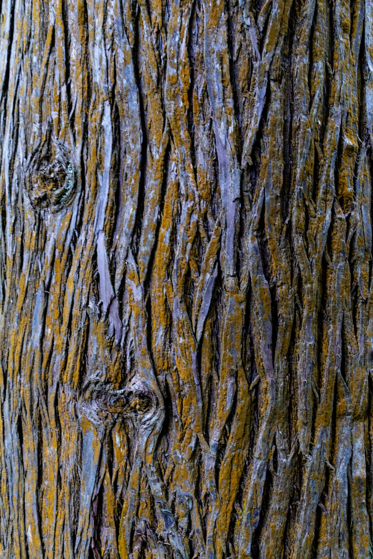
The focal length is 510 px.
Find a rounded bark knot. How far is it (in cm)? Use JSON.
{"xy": [51, 176], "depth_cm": 46.1}
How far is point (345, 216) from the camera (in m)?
0.441
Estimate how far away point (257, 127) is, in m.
0.426
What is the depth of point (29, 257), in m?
0.478
